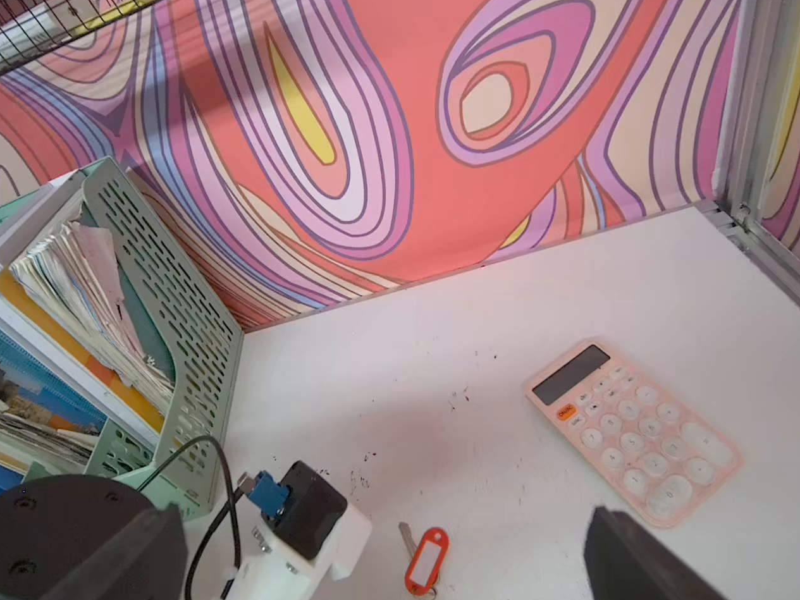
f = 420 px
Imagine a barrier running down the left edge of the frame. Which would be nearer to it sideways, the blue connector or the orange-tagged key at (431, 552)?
The blue connector.
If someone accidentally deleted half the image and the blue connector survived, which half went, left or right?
Right.
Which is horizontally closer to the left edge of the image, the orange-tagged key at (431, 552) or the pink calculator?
The orange-tagged key.
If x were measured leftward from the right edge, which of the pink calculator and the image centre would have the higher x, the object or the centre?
The centre.
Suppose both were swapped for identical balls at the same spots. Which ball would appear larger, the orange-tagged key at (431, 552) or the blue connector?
The blue connector.
